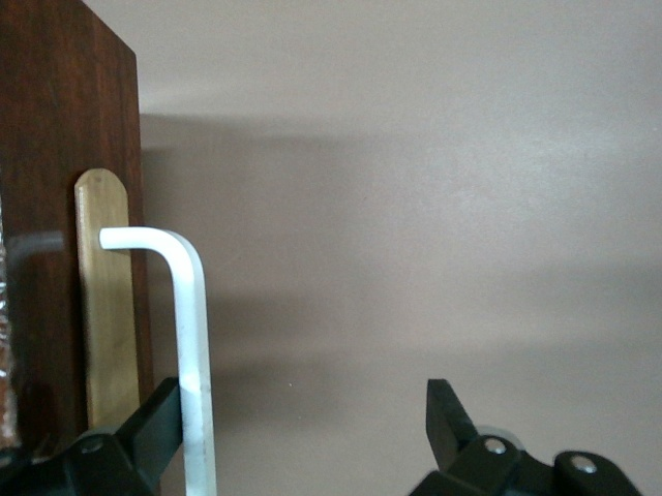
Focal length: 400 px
How much distance separates the camera from the handle bar?
=> 13.8 centimetres
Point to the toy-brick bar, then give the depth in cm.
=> I don't see the toy-brick bar anywhere in the frame.
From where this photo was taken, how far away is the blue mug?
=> This photo doesn't show any blue mug.
